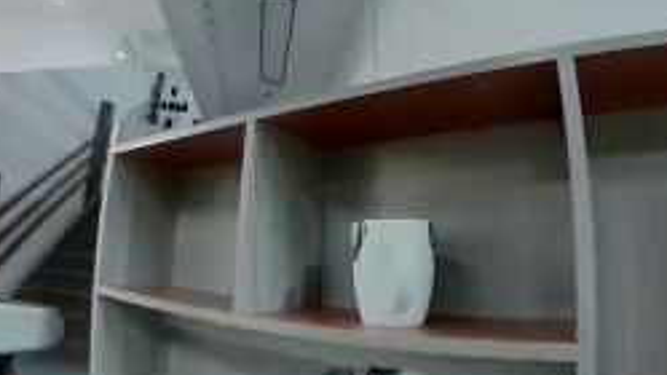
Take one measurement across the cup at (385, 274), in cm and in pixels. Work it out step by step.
Actual span ≈ 7.2 cm
Edge pixels: (352, 274), (432, 274)
Span in pixels = 432 - 352 = 80 px
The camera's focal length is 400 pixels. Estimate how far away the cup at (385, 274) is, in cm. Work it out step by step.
Distance = focal length × actual span / span in pixels = 400 × 7.2 / 80 = 36.0 cm
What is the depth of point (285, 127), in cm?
44.4
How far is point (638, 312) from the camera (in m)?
0.325
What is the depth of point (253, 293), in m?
0.397
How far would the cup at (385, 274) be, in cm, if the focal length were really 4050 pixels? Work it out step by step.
Distance = focal length × actual span / span in pixels = 4050 × 7.2 / 80 = 364.5 cm
